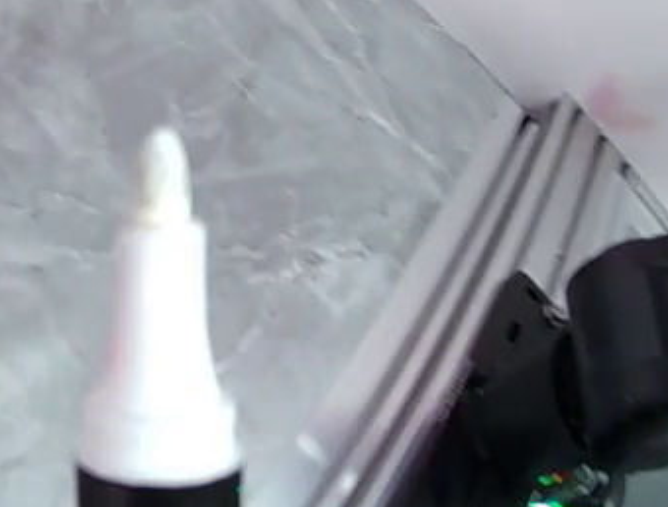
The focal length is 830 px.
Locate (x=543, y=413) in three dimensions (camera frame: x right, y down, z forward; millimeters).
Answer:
(95, 70, 353)

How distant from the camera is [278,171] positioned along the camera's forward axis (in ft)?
1.31

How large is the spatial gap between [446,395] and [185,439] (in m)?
0.35

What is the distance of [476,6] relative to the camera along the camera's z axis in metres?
0.61

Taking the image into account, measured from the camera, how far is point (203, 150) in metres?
0.38

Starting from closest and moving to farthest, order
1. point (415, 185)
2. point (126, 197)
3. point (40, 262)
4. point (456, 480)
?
point (40, 262)
point (126, 197)
point (456, 480)
point (415, 185)

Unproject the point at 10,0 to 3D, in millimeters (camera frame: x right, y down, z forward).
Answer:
(-148, -119, 352)

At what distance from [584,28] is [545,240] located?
0.19 meters

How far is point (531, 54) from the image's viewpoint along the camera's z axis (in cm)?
61.9

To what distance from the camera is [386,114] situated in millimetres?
471

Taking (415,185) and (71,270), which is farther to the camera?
(415,185)

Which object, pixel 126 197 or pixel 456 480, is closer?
pixel 126 197

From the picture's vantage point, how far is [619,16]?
22.68 inches

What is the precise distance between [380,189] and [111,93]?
152 mm

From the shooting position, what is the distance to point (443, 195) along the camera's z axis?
1.539ft

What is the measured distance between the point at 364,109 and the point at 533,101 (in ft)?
0.66

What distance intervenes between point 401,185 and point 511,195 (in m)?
0.10

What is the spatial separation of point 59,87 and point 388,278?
0.18 m

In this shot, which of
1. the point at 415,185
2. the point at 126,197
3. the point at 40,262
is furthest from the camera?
the point at 415,185

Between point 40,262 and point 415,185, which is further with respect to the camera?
point 415,185

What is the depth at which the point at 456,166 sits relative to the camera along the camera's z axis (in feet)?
1.60

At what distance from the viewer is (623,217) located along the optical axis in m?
0.59

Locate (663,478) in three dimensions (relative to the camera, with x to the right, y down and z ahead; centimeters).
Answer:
(22.1, 14.3, 48.7)
